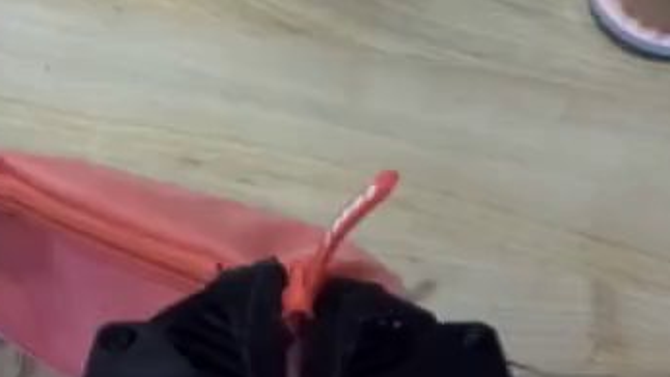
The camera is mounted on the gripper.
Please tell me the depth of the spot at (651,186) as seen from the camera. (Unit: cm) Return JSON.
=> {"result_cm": 33.7}
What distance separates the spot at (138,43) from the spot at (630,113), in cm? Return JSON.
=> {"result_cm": 25.3}
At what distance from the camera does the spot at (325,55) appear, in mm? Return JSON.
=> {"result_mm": 371}
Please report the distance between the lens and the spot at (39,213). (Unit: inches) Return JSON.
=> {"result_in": 9.3}
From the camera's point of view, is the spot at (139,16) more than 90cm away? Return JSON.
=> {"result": false}
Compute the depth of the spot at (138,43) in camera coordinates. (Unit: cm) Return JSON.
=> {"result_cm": 38.1}
